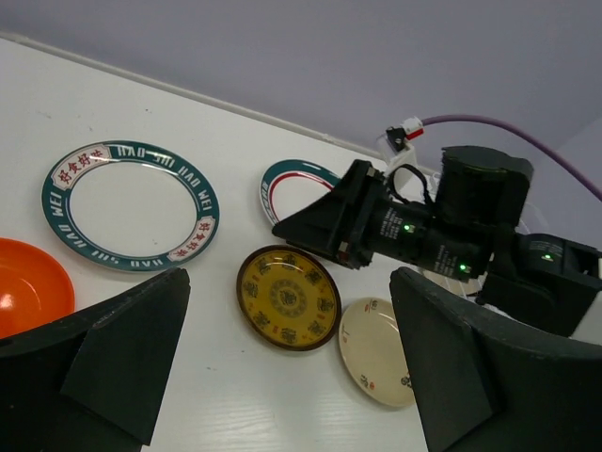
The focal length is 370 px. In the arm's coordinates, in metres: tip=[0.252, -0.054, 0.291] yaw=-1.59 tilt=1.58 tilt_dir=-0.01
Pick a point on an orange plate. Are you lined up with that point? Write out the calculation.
Orange plate: at (28, 297)
Where the gripper would land if it went straight down: (165, 421)
Offset right in the picture ≈ -0.152 m
Offset up in the picture ≈ 0.093 m
Picture right, in the arm's axes = (cos(yaw), sin(yaw)) = (cos(-1.59), sin(-1.59)) = (-0.019, -1.000)
Picture up, in the arm's axes = (-sin(yaw), cos(yaw)) = (1.000, -0.019)
Move = offset right × picture right + offset up × picture up = -0.152 × (-0.019, -1.000) + 0.093 × (1.000, -0.019) = (0.096, 0.150) m
Goal = tip + move = (0.252, -0.054) + (0.096, 0.150) = (0.348, 0.096) m
Distance to move = √(0.096² + 0.150²) = 0.178 m
Lined up (within 0.02 m)? 0.178 ≥ 0.02, so no
